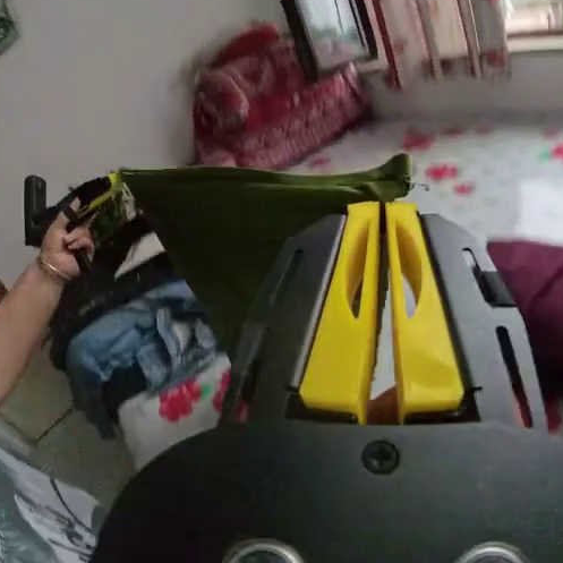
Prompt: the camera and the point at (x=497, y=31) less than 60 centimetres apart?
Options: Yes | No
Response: No

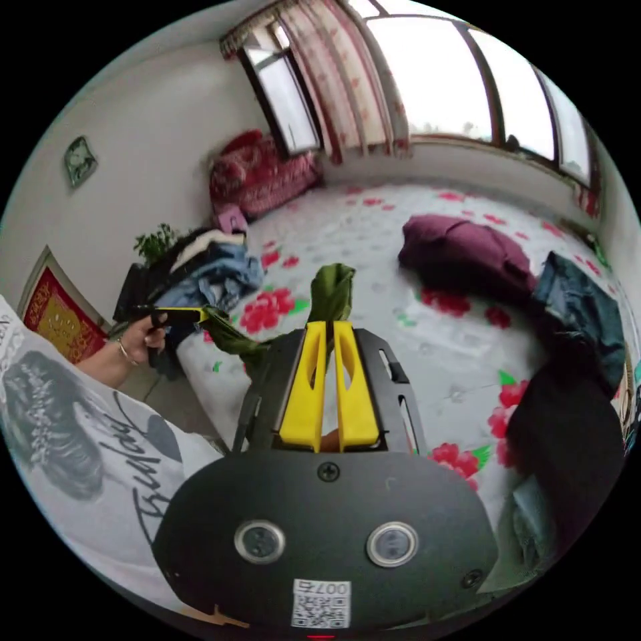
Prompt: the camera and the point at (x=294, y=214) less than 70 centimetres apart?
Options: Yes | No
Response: No

